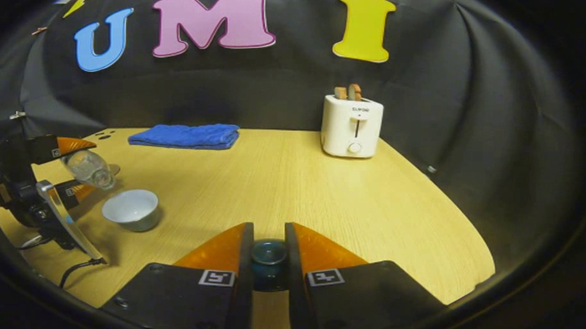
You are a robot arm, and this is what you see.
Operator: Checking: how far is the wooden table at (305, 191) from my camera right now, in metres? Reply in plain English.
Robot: From the lens, the wooden table at (305, 191) is about 0.314 m away.
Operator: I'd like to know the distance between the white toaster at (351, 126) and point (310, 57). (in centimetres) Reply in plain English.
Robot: distance from the white toaster at (351, 126) to point (310, 57) is roughly 24.4 cm
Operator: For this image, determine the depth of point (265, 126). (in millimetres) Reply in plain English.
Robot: Point (265, 126) is at a depth of 595 mm.
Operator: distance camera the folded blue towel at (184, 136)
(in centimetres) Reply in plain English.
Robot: The range from the camera to the folded blue towel at (184, 136) is 48.1 cm.
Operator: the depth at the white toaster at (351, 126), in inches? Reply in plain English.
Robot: From the lens, the white toaster at (351, 126) is about 15.5 in away.
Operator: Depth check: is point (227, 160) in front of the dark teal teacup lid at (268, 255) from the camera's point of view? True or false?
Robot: False.
